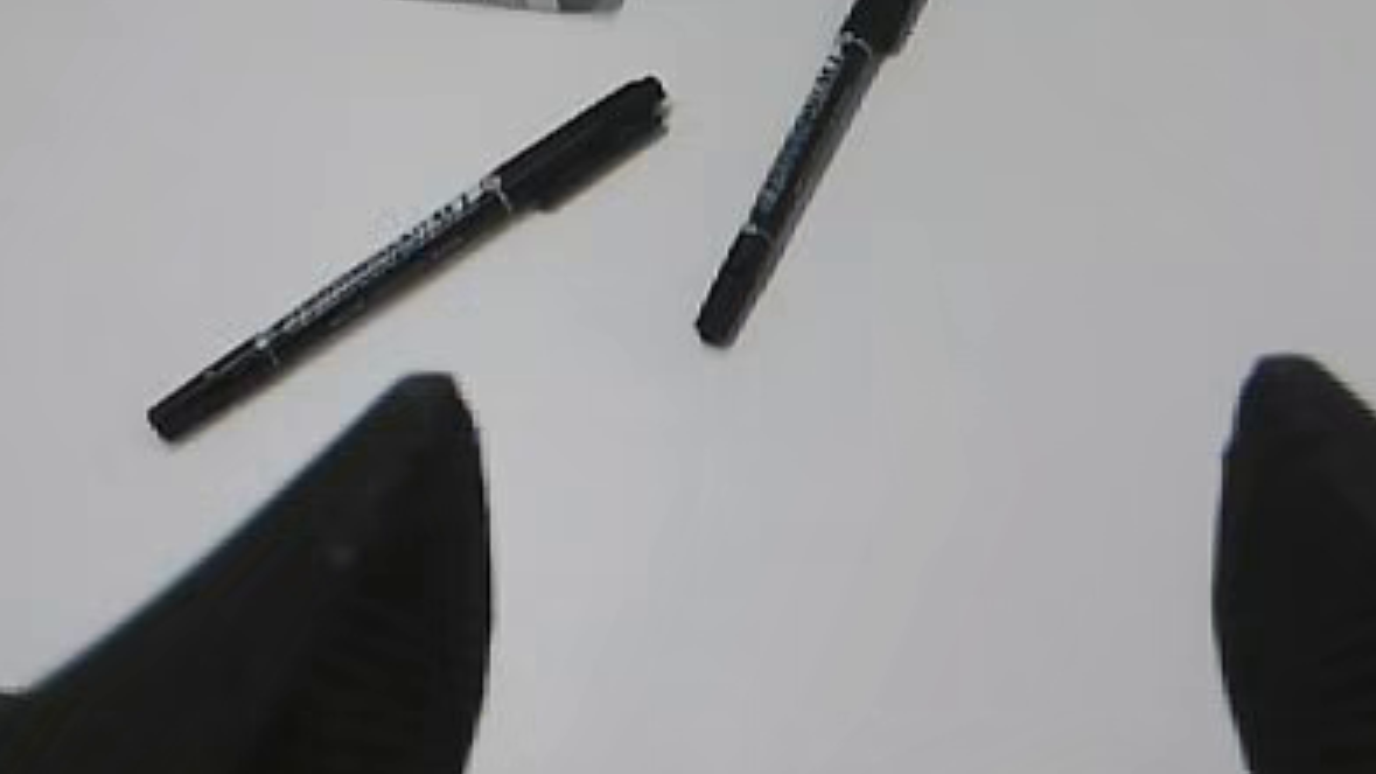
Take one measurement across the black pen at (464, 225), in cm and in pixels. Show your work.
Actual size ~ 13.5 cm
Edge pixels: (153, 427), (662, 98)
Apparent size = sqrt((662 - 153)**2 + (427 - 98)**2) = 606 px
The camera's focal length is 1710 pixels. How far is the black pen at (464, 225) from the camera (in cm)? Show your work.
Depth = focal length * actual size / apparent size = 1710 * 13.5 / 606 = 38.1 cm
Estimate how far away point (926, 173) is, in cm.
41.9
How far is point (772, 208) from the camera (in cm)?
40.3
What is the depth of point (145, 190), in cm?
41.8
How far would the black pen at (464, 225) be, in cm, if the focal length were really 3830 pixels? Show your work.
Depth = focal length * actual size / apparent size = 3830 * 13.5 / 606 = 85.3 cm
